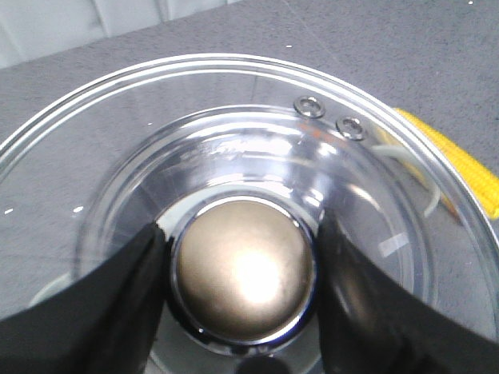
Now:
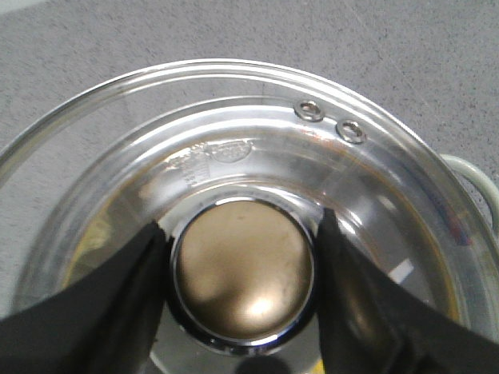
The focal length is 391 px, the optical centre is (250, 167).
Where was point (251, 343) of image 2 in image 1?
moved
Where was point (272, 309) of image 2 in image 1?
moved
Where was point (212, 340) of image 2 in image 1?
moved
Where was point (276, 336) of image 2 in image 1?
moved
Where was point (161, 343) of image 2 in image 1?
moved
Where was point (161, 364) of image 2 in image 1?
moved
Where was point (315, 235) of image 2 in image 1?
on the gripper
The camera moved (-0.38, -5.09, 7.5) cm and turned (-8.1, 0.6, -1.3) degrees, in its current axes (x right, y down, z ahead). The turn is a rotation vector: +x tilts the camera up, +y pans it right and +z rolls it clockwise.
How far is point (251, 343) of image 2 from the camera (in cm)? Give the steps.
Same point in image 1: it moved, so can't triangulate
Depth ≈ 9.9 cm
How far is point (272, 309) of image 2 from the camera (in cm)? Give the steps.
Same point in image 1: it moved, so can't triangulate
Depth ≈ 10.1 cm
